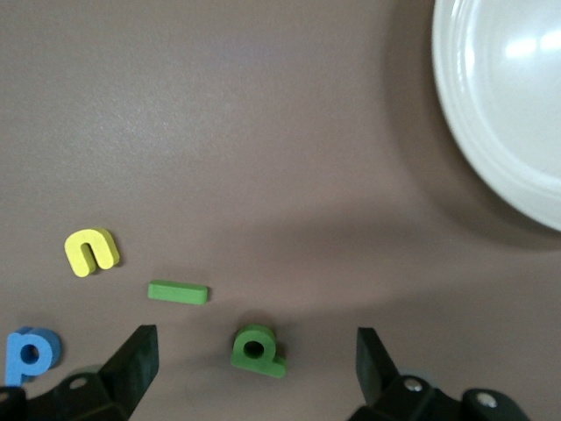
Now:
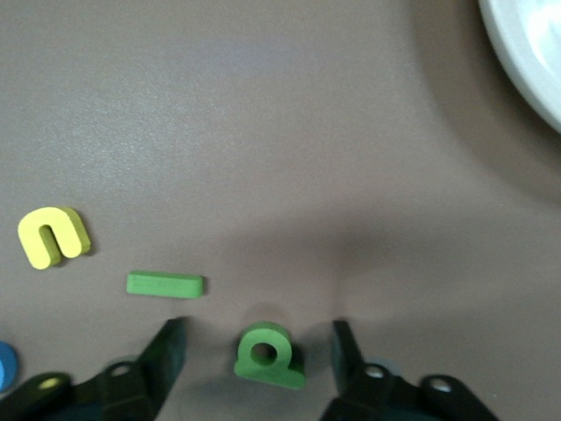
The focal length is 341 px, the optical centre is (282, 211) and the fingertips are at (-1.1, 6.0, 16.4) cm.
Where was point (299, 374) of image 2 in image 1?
[281, 365]
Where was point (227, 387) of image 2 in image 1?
[225, 375]
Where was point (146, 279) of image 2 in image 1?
[163, 288]
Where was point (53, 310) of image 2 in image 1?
[89, 308]
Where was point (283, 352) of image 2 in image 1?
[269, 349]
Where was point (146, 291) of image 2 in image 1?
[163, 297]
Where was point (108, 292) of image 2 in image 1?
[132, 296]
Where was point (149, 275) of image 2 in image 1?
[166, 285]
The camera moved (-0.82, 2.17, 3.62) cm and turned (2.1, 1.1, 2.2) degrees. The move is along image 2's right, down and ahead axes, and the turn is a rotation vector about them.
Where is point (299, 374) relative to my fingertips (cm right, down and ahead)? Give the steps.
Match in image 1: (281, 365)
Lens distortion: small
With the camera's turn undone = (281, 365) rotated by (-2.1, -1.1, -2.2) degrees = (281, 380)
Disparity in x = 281 - 299 = -18 px
Pixels from centre = 281 - 282 = -1 px
Depth = (focal length × move right - pixels from centre × move ahead) / disparity = (341 × (-0.82) - (-1) × 3.62) / (-18) = (-279.62 - (-3.62)) / (-18) = -276 / (-18) = 15.3 cm
Right of the camera = (x - centre x) × depth / focal length = (299 - 282) × 15.3 / 341 = 0.8 cm
Down from the camera = (y - centre y) × depth / focal length = (374 - 211) × 15.3 / 341 = 7.3 cm
Offset = (right, down, depth) - fingertips = (0.8, 7.3, 15.3) - (-1.1, 6.0, 16.4) = (1.9, 1.3, -1.1) cm
Between the fingers? maybe
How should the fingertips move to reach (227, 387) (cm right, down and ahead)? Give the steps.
Match in image 1: (225, 375)
Lens distortion: small
With the camera's turn undone = (225, 375) rotated by (-2.1, -1.1, -2.2) degrees = (224, 393)
Disparity in y = 393 - 387 = 6 px, too small to triangulate
Depth by eye ≈ 15.7 cm
Right of the camera = (x - centre x) × depth / focal length = (227 - 282) × 15.7 / 341 = -2.5 cm
Down from the camera = (y - centre y) × depth / focal length = (387 - 211) × 15.7 / 341 = 8.1 cm
Offset = (right, down, depth) - fingertips = (-2.5, 8.1, 15.7) - (-1.1, 6.0, 16.4) = (-1.4, 2.1, -0.7) cm
Between the fingers? no
